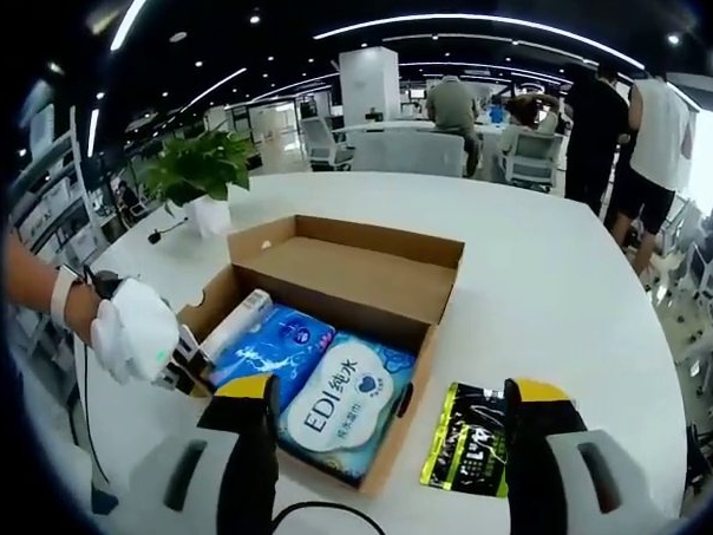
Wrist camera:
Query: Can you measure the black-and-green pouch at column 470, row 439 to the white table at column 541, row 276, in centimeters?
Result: 31.1 cm
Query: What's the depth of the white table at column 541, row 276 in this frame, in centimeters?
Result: 34.8 cm
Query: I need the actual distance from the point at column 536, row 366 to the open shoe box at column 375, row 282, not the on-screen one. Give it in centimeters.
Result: 22.9 cm
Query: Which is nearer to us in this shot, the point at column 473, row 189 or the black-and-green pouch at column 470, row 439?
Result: the black-and-green pouch at column 470, row 439
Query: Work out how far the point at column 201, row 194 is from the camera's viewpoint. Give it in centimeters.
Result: 57.9 cm
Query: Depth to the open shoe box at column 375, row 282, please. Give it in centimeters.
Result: 28.6 cm
